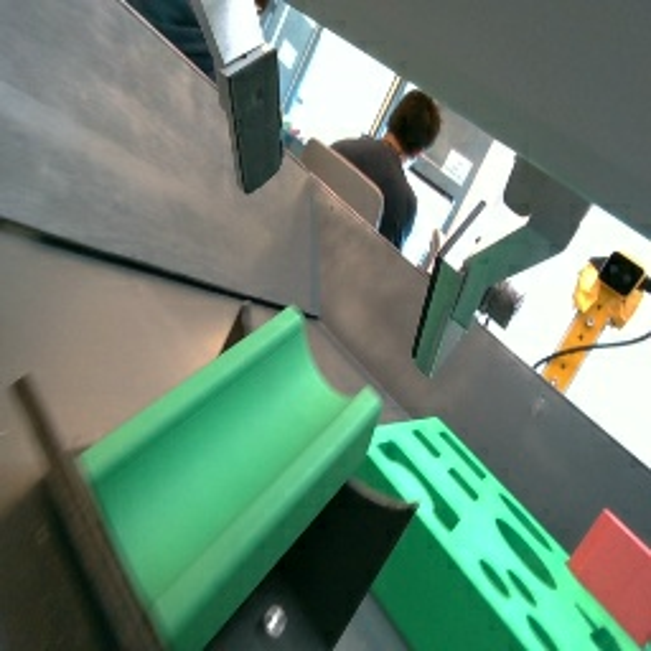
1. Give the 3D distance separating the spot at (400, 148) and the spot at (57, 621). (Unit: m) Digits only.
1.886
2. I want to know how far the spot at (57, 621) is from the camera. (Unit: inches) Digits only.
5.2
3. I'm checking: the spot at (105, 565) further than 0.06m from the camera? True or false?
True.
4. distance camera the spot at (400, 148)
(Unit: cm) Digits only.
182.5
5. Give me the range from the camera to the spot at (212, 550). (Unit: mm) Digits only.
125
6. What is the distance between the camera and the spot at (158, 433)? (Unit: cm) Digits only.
14.7
